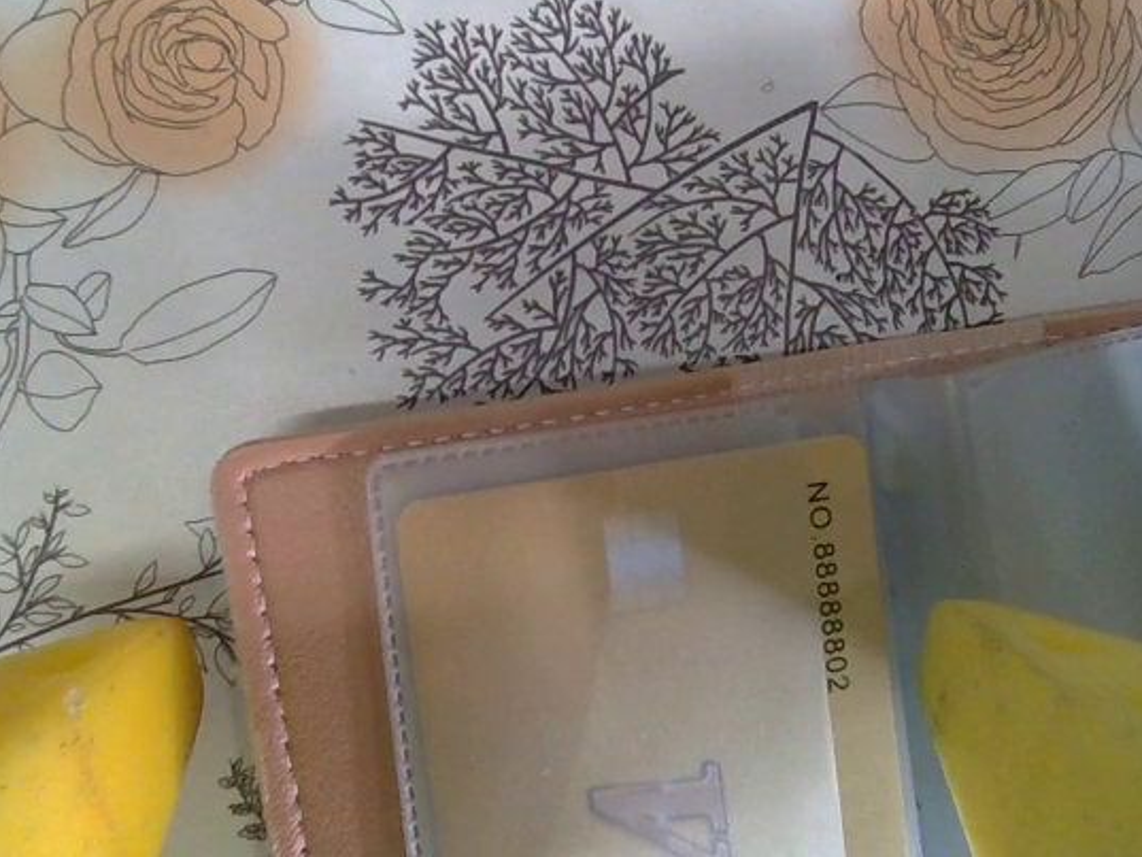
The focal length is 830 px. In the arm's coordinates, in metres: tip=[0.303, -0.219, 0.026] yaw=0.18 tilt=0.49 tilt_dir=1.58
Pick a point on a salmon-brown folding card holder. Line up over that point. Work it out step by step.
Salmon-brown folding card holder: pixel (600, 622)
Spot straight below the gripper: (556, 641)
Error right in the picture ≈ 0.006 m
Error up in the picture ≈ 0.003 m
Picture right, in the arm's axes = (cos(yaw), sin(yaw)) = (cos(0.18), sin(0.18)) = (0.984, 0.179)
Picture up, in the arm's axes = (-sin(yaw), cos(yaw)) = (-0.179, 0.984)
Move = error right × picture right + error up × picture up = 0.006 × (0.984, 0.179) + 0.003 × (-0.179, 0.984) = (0.005, 0.004) m
Target = tip + move = (0.303, -0.219) + (0.005, 0.004) = (0.308, -0.215) m
Distance to move = √(0.005² + 0.004²) = 0.006 m
Lined up before moving (within 0.02 m)? 0.006 < 0.02, so yes
